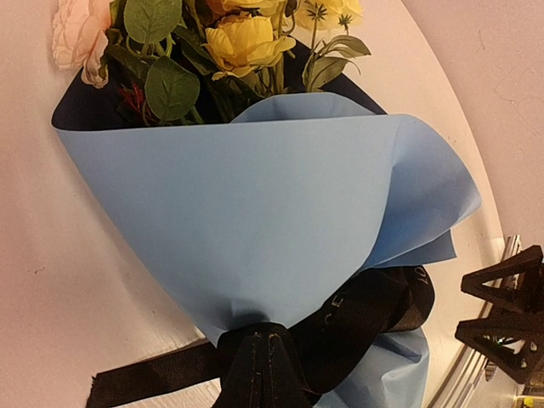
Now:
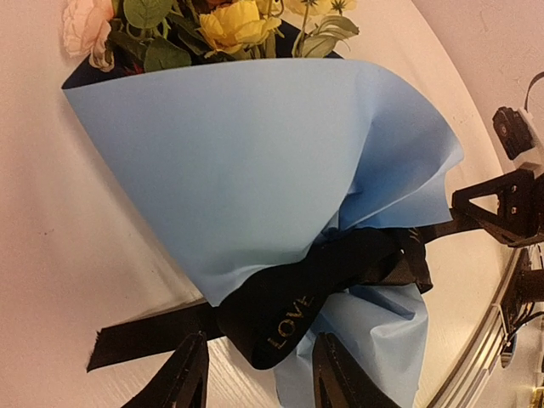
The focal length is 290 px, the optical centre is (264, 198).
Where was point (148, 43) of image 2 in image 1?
[150, 62]
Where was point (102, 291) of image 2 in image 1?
[100, 333]
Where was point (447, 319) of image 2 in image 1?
[437, 340]
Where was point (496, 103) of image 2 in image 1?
[490, 124]
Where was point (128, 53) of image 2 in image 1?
[126, 71]
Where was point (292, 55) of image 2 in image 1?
[302, 79]
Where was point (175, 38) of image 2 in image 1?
[179, 54]
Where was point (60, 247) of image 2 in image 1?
[52, 287]
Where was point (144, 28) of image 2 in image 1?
[147, 43]
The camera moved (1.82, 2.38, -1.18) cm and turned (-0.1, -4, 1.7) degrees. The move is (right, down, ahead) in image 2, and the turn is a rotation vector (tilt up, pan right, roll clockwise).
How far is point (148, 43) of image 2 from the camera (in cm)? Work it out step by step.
In image 1: (150, 62)
Lens distortion: too large to triangulate
Depth ≈ 15.6 cm
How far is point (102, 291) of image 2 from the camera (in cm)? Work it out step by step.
In image 1: (100, 333)
Lens distortion: too large to triangulate
Depth ≈ 15.9 cm
